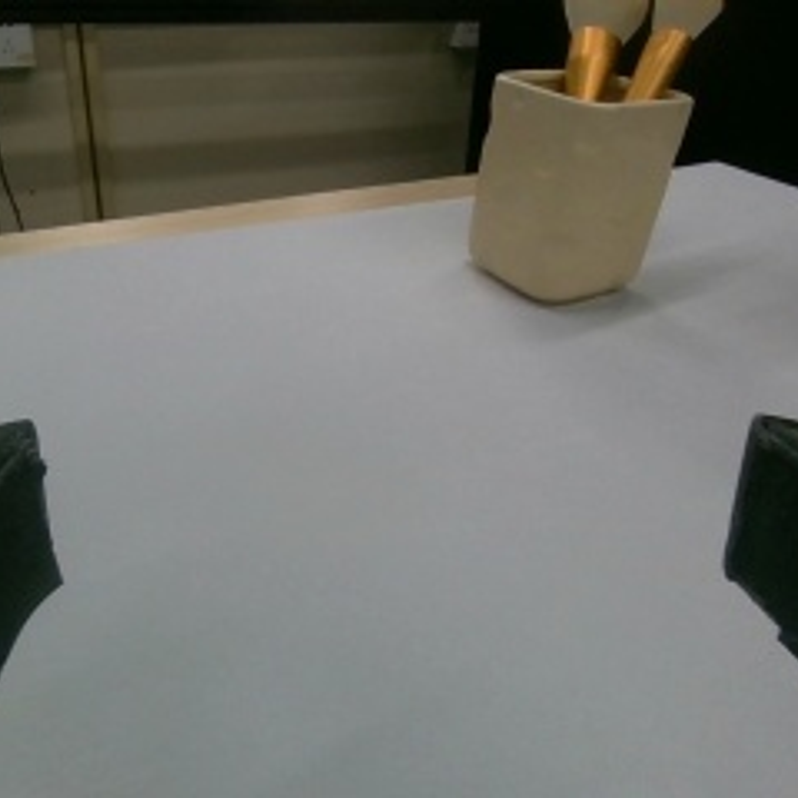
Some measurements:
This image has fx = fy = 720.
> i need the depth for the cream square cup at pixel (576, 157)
35.2 centimeters
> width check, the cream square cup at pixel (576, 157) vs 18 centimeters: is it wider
no
